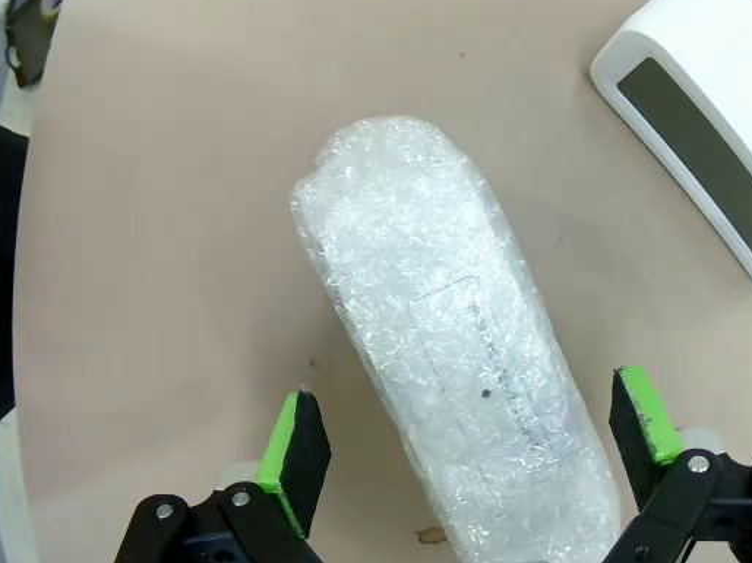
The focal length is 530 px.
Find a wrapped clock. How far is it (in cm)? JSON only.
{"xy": [448, 411], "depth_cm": 14.6}
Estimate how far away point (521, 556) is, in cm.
14.5
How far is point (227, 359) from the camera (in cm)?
22.3
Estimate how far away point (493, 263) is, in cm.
14.7
